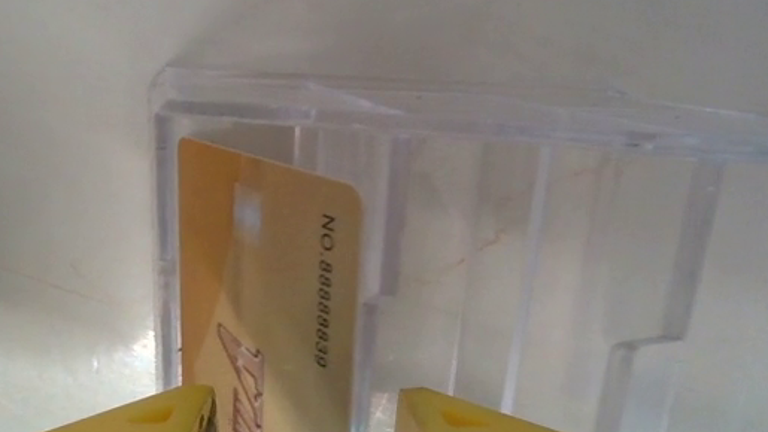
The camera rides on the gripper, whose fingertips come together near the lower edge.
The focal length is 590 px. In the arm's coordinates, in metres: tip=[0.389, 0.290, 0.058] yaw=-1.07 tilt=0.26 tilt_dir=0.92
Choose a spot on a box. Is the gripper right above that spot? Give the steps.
Box: at (571, 242)
Where the gripper would land: (306, 413)
Error right in the picture ~ 0.052 m
Error up in the picture ~ 0.018 m
Picture right, in the arm's axes = (cos(yaw), sin(yaw)) = (cos(-1.07), sin(-1.07)) = (0.480, -0.877)
Picture up, in the arm's axes = (-sin(yaw), cos(yaw)) = (0.877, 0.480)
Move = error right * picture right + error up * picture up = 0.052 * (0.480, -0.877) + 0.018 * (0.877, 0.480) = (0.041, -0.037) m
New position = tip + move = (0.389, 0.290) + (0.041, -0.037) = (0.430, 0.253) m
Length of the move = sqrt(0.041**2 + (-0.037)**2) = 0.055 m
Lined up (within 0.02 m)? 0.055 >= 0.02, so no
